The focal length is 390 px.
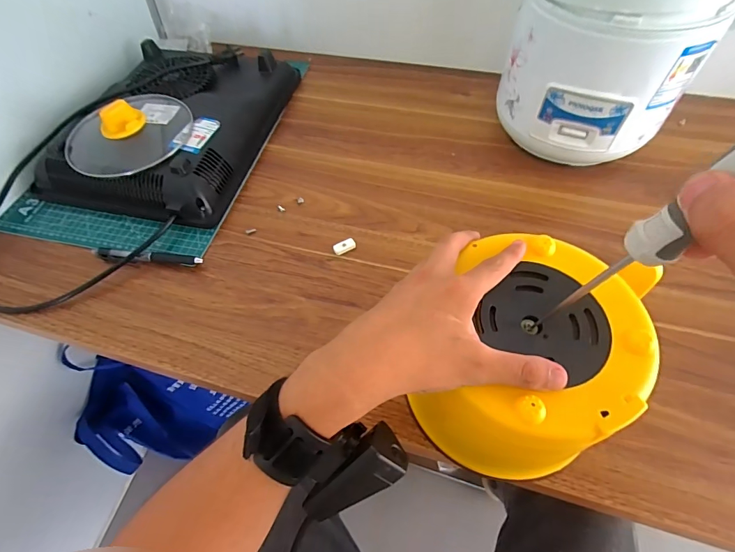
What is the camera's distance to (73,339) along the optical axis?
40.6 centimetres

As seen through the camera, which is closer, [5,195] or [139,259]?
[139,259]

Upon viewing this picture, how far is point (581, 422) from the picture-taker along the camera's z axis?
0.23 meters

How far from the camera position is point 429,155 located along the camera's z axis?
0.56 metres

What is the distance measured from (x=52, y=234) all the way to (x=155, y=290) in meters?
0.19

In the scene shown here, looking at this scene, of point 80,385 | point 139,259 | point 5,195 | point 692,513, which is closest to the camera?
point 692,513

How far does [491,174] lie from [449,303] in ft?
1.13

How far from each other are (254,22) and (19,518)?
963mm

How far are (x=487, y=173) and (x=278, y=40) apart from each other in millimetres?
466

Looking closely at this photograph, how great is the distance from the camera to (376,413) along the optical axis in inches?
14.09

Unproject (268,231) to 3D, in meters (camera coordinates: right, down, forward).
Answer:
(-0.122, -0.055, 0.482)

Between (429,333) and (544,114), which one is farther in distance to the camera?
(544,114)

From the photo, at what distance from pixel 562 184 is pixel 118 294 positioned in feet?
1.81

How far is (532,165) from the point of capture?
0.53 metres

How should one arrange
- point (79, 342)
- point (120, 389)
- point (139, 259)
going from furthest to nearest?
point (120, 389), point (139, 259), point (79, 342)

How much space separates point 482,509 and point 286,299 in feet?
2.54

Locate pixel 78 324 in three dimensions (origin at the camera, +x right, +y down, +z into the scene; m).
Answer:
(-0.313, 0.052, 0.418)

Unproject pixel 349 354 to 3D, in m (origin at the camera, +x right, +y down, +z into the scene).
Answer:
(-0.010, 0.044, 0.221)

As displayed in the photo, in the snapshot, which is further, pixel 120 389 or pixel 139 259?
pixel 120 389

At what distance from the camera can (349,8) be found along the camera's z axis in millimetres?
683

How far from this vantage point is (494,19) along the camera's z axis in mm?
634

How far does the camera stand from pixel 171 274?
1.476ft

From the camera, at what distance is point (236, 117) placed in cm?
53.4
